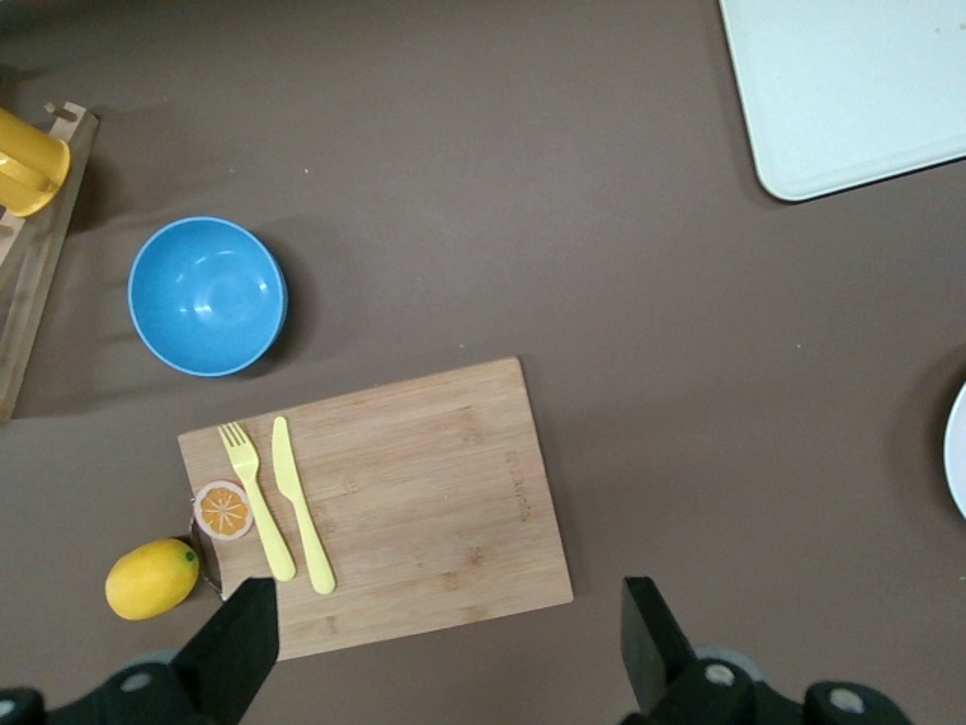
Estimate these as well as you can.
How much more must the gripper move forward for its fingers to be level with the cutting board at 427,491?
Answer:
14.7 inches ahead.
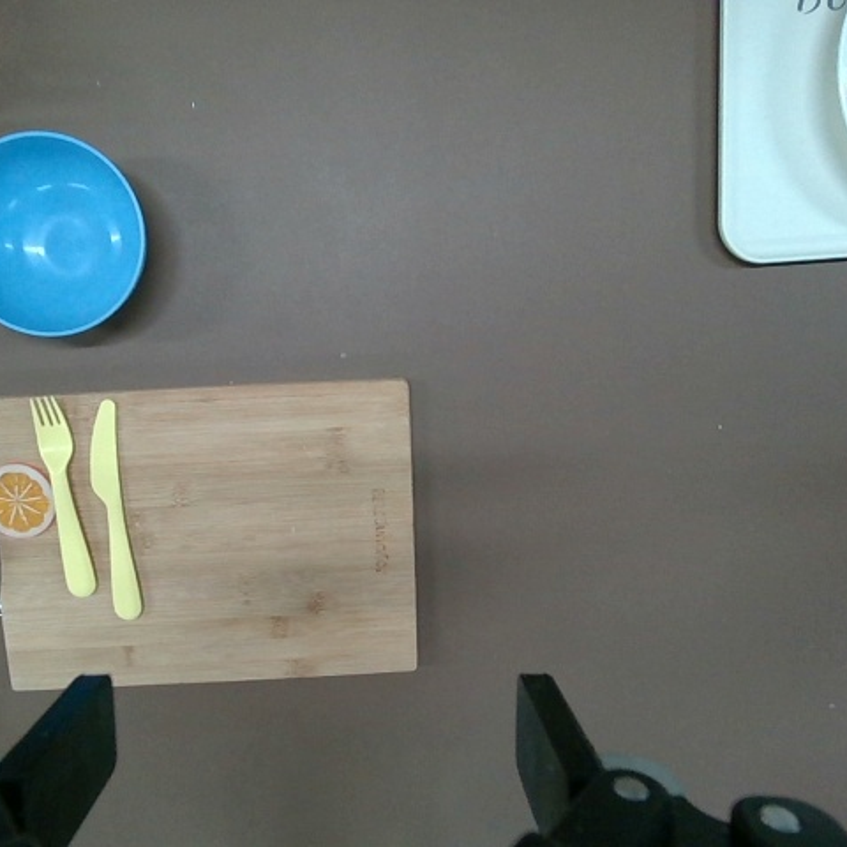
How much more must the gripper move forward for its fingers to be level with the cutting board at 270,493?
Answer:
14.4 inches ahead.
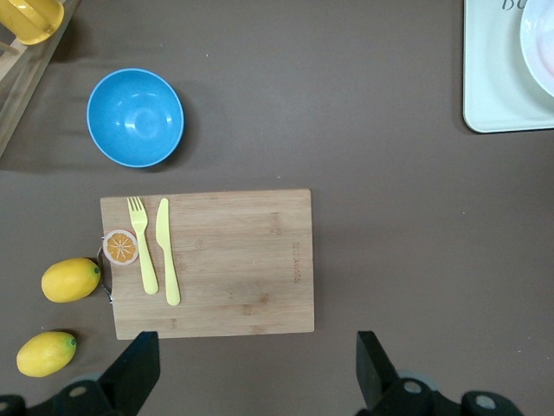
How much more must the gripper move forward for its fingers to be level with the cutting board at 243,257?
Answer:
14.6 inches ahead.
